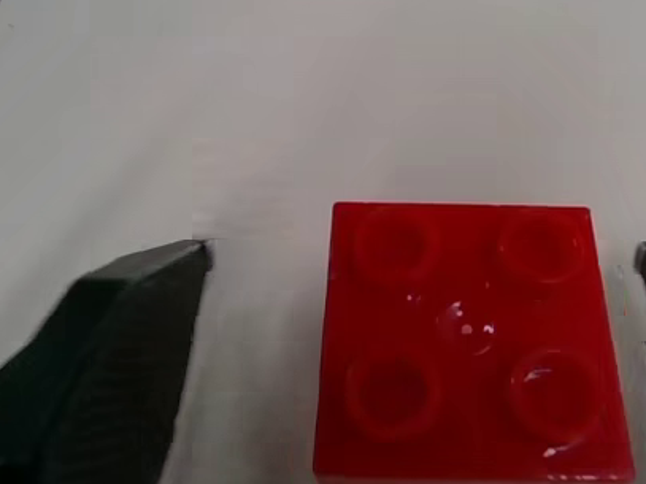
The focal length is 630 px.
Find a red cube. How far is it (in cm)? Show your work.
Pixel: (470, 397)
Edge pixels: (322, 358), (614, 362)
Apparent size = √((614 - 322)² + (362 - 358)²) = 292 px
Actual size ≈ 3.1 cm
Distance from the camera = focal length · actual size / apparent size = 630 · 3.1 / 292 = 6.7 cm
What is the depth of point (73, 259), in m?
0.110
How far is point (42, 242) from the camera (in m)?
0.112
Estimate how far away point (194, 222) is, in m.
0.113
